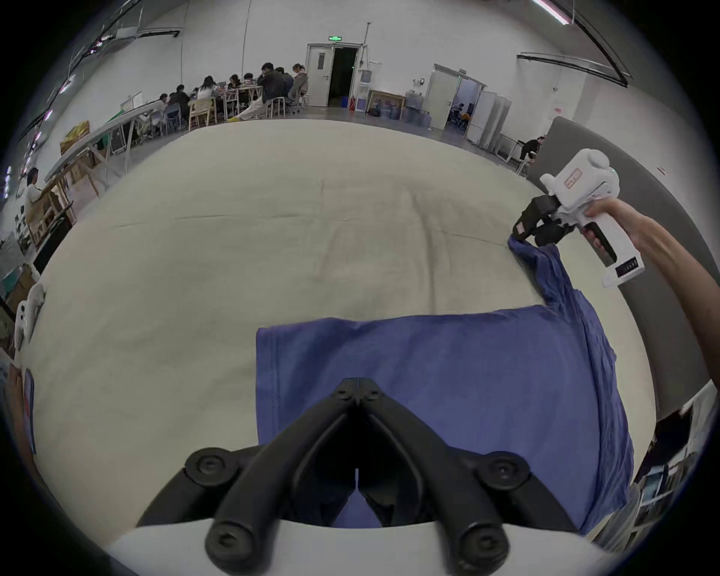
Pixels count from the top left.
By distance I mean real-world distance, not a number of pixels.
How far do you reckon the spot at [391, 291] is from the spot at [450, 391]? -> 0.113 meters
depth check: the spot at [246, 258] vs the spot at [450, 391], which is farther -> the spot at [246, 258]
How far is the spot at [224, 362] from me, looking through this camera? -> 0.145 meters
